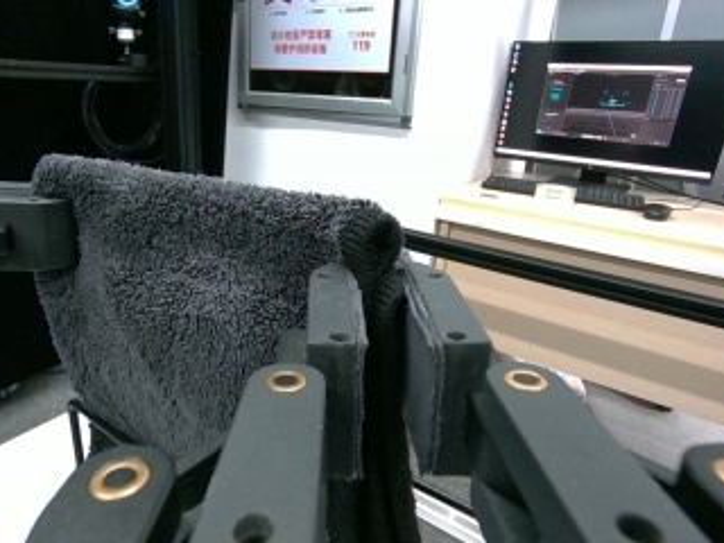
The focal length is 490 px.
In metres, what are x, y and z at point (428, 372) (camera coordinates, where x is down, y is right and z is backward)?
(0.017, 0.011, -0.083)

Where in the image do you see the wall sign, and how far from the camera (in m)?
(324, 53), 1.413 m

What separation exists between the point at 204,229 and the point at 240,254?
18 mm

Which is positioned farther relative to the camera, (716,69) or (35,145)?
(716,69)

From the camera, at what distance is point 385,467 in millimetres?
96

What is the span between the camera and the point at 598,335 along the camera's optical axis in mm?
1284

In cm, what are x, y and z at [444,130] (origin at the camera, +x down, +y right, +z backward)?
(-38.7, 22.3, -136.2)

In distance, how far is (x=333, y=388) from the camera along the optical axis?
7.7 centimetres

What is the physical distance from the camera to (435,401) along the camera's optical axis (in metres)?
0.082

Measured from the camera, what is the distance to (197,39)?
4.463ft

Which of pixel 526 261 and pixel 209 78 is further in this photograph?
pixel 209 78

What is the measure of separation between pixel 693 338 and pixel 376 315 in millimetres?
1319

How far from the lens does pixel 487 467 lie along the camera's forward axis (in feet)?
0.245

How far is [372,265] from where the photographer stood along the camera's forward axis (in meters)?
0.103

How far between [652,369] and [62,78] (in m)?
1.621

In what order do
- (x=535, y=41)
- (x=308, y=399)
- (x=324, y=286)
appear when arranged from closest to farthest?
(x=308, y=399) < (x=324, y=286) < (x=535, y=41)

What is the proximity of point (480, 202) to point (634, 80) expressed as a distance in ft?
1.912

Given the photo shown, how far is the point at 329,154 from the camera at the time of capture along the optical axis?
4.963ft
